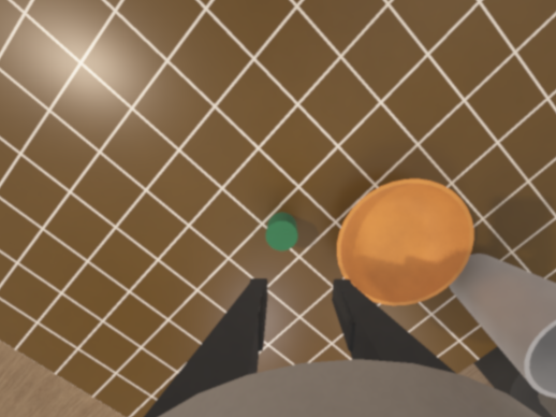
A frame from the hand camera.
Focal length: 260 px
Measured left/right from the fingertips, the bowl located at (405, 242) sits 4 in right.
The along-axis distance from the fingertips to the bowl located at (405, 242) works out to 4 in.
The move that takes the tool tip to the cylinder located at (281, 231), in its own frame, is 0 in left, 0 in up and 3 in forward.
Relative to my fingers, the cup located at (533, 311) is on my right.
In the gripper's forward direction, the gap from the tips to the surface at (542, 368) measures 1 in.
